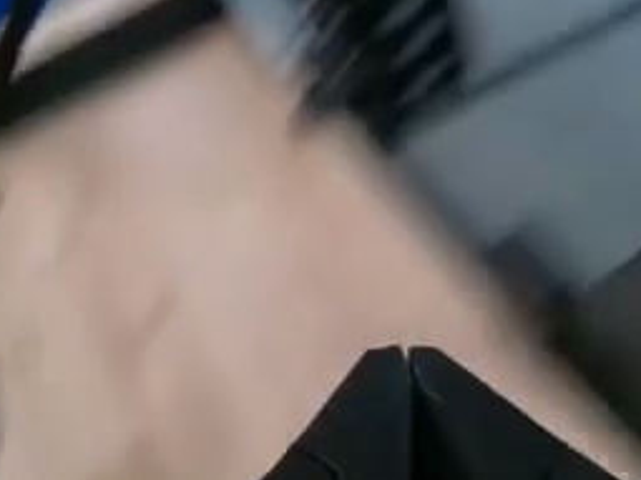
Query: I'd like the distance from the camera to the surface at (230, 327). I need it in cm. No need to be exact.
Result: 47 centimeters
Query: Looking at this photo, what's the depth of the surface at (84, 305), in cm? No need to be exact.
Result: 51 centimeters
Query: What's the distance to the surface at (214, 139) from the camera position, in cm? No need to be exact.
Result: 58 centimeters
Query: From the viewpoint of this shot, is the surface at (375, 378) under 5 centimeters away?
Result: no
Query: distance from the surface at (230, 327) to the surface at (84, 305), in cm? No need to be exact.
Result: 11 centimeters
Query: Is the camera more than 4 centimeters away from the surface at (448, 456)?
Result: yes
